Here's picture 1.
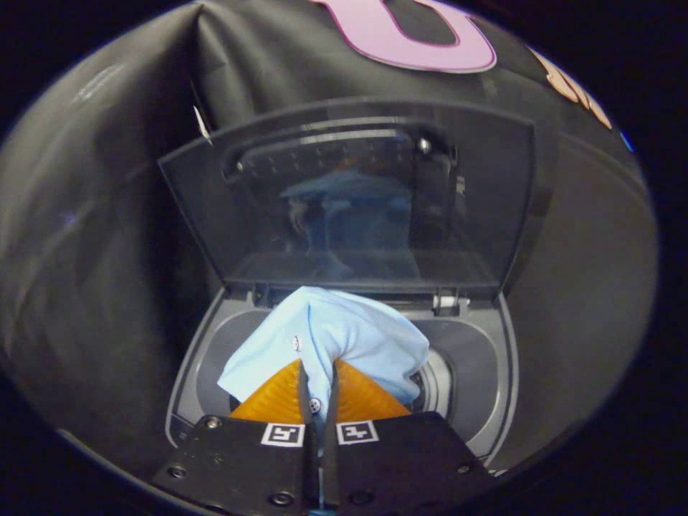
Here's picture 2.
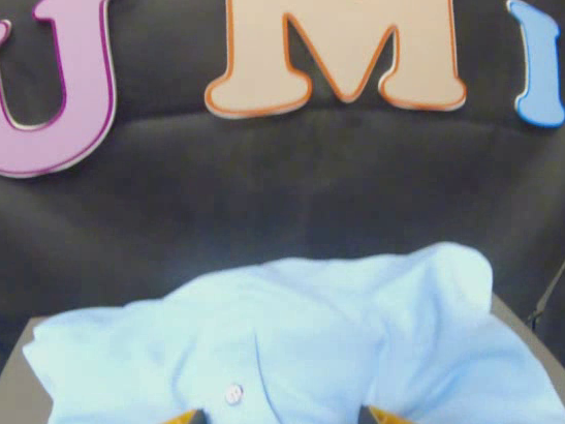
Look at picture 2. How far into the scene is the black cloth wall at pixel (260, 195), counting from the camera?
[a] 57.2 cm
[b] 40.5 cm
[b] 40.5 cm
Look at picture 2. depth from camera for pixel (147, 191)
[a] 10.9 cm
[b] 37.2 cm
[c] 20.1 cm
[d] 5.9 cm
[b] 37.2 cm
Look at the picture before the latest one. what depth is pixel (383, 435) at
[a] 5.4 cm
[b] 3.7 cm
[a] 5.4 cm
